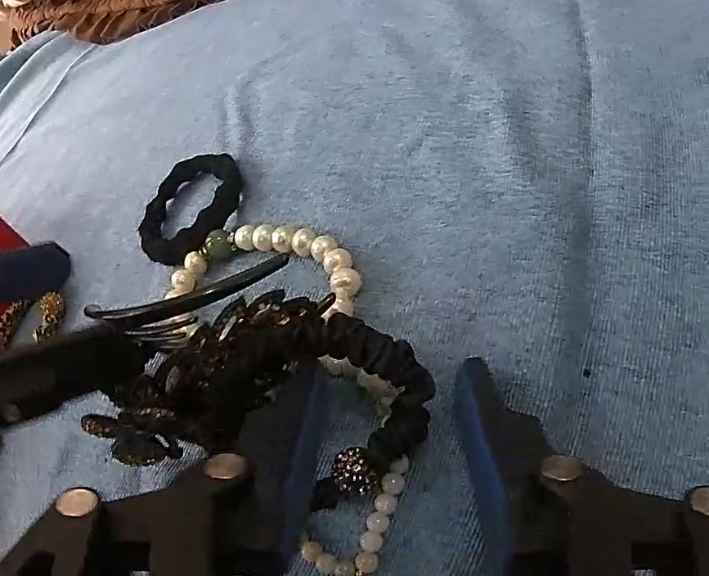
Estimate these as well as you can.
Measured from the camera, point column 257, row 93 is 0.247 metres away.
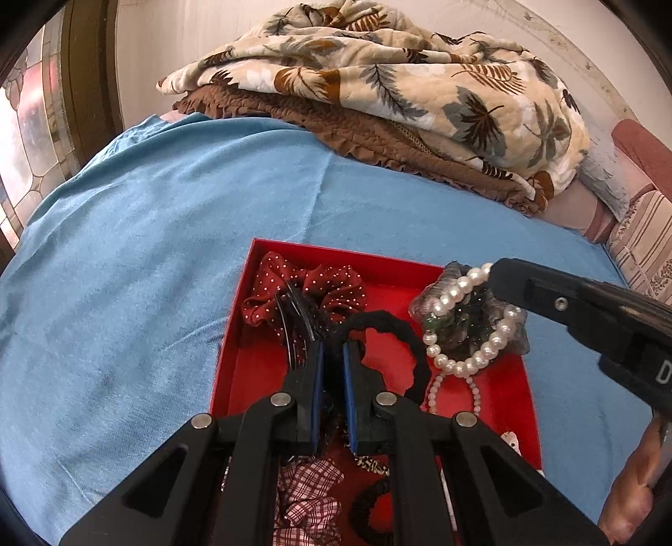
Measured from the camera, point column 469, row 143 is 0.345 metres away.
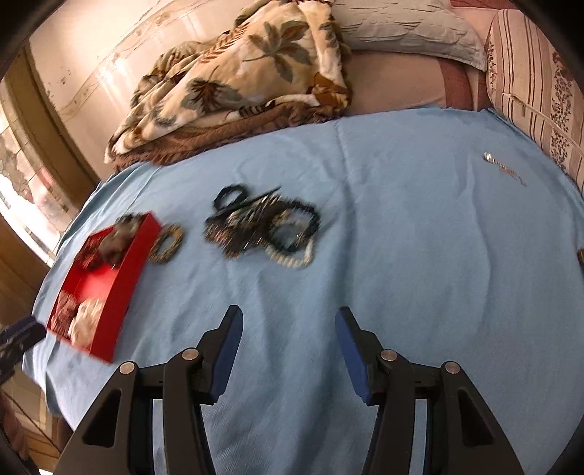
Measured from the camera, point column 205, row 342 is 0.080 metres away.
